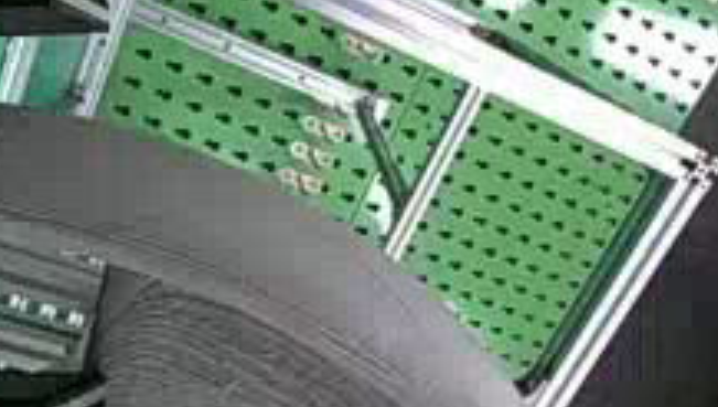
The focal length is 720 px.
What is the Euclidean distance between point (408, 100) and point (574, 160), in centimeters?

~33.9cm

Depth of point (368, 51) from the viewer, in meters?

~1.180m

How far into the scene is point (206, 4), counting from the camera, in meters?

~1.125m

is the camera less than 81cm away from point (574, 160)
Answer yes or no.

no

